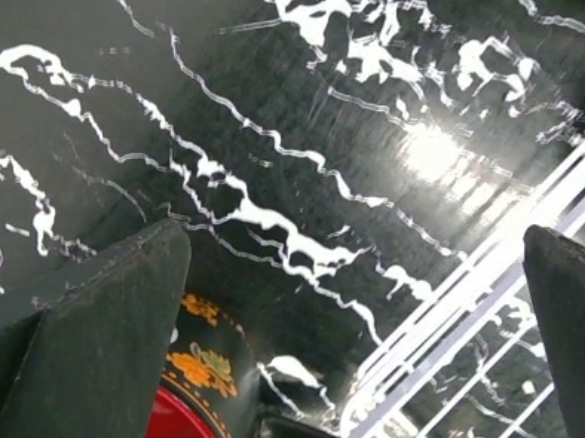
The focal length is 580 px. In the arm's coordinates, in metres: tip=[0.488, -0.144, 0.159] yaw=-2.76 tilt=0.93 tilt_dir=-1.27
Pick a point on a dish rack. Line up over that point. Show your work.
Dish rack: pixel (450, 417)
Going straight down, the gripper lands at: (329, 221)
Offset right in the picture ≈ 0.063 m
Offset up in the picture ≈ -0.101 m
Picture right, in the arm's axes = (cos(yaw), sin(yaw)) = (cos(-2.76), sin(-2.76)) = (-0.928, -0.372)
Picture up, in the arm's axes = (-sin(yaw), cos(yaw)) = (0.372, -0.928)
Move = offset right * picture right + offset up * picture up = 0.063 * (-0.928, -0.372) + (-0.101) * (0.372, -0.928) = (-0.096, 0.070) m
Target = tip + move = (0.488, -0.144) + (-0.096, 0.070) = (0.392, -0.074) m
Distance to move = sqrt((-0.096)^2 + 0.070^2) = 0.119 m
Lined up to begin with (within 0.02 m)? 0.119 >= 0.02, so no
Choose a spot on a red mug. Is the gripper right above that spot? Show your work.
Red mug: pixel (210, 422)
Going straight down, the gripper lands at: (329, 221)
Offset right in the picture ≈ -0.042 m
Offset up in the picture ≈ -0.059 m
Picture right, in the arm's axes = (cos(yaw), sin(yaw)) = (cos(-2.76), sin(-2.76)) = (-0.928, -0.372)
Picture up, in the arm's axes = (-sin(yaw), cos(yaw)) = (0.372, -0.928)
Move = offset right * picture right + offset up * picture up = -0.042 * (-0.928, -0.372) + (-0.059) * (0.372, -0.928) = (0.017, 0.070) m
Target = tip + move = (0.488, -0.144) + (0.017, 0.070) = (0.505, -0.074) m
Distance to move = sqrt(0.017^2 + 0.070^2) = 0.072 m
Lined up (within 0.02 m)? 0.072 >= 0.02, so no
